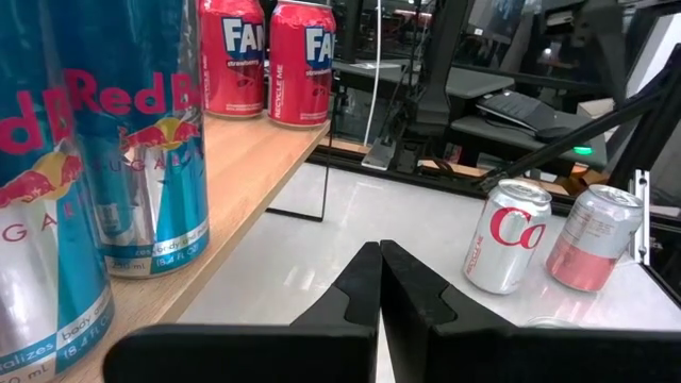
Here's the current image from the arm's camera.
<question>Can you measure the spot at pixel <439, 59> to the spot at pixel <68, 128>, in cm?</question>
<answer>approximately 55.3 cm</answer>
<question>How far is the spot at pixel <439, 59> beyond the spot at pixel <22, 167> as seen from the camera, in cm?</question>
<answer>approximately 47.2 cm</answer>
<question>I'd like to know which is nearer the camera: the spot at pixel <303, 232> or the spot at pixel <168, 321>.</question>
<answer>the spot at pixel <168, 321></answer>
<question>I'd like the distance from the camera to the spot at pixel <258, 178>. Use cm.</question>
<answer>approximately 25.0 cm</answer>
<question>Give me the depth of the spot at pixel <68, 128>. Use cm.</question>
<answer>approximately 9.2 cm</answer>
